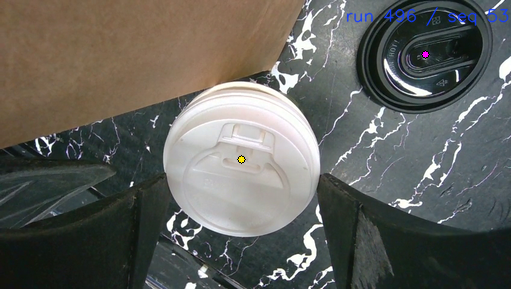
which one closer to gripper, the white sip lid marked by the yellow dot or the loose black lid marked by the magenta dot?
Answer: The nearer one: the white sip lid.
